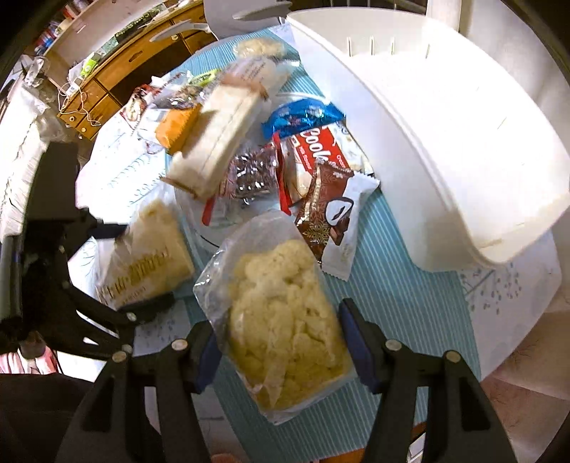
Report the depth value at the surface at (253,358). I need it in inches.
around 3.4 inches
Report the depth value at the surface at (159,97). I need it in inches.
around 8.3 inches
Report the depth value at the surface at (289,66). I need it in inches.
around 8.9 inches
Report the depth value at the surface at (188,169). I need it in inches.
around 7.3 inches
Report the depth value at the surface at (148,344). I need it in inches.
around 6.8 inches
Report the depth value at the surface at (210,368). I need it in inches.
around 2.9 inches
